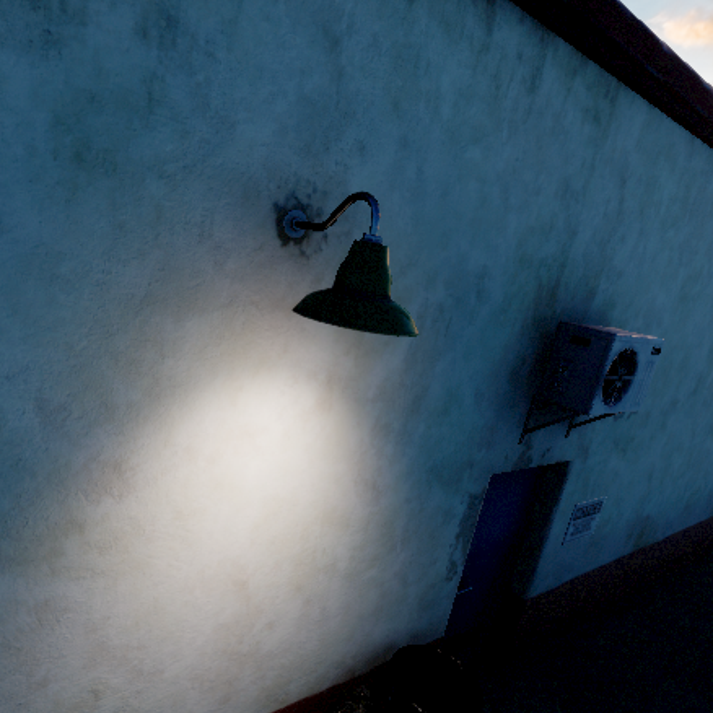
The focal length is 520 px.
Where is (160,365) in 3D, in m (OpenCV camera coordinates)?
(-0.78, 0.04, 1.99)

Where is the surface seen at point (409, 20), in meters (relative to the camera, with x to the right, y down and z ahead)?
(0.21, -1.41, 2.32)

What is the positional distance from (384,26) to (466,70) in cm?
53

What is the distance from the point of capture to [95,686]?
2.18 meters

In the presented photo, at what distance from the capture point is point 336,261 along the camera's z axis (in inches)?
94.8

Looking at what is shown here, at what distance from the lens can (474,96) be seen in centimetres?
268

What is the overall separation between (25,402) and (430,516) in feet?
8.45

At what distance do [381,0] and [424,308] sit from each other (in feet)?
4.51

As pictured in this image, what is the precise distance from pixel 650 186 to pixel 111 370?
12.8 feet

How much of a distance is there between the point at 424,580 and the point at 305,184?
2804 millimetres

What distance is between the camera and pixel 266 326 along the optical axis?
2.26 m

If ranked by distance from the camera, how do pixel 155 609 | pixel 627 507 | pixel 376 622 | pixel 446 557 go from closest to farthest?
pixel 155 609
pixel 376 622
pixel 446 557
pixel 627 507

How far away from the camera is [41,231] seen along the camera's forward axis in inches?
63.8

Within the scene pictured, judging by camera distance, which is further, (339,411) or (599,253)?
(599,253)

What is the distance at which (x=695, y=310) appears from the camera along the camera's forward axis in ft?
17.2

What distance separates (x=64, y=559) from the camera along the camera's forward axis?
194 cm

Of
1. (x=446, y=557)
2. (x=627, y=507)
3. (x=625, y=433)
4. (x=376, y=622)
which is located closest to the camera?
(x=376, y=622)

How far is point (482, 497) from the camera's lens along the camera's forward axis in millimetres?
3821

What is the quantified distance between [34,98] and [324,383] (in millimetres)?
1597

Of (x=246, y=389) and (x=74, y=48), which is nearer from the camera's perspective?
(x=74, y=48)

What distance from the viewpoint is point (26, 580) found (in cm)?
187

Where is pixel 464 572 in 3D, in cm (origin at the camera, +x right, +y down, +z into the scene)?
(88, 180, 433)

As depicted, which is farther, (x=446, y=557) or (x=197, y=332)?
(x=446, y=557)
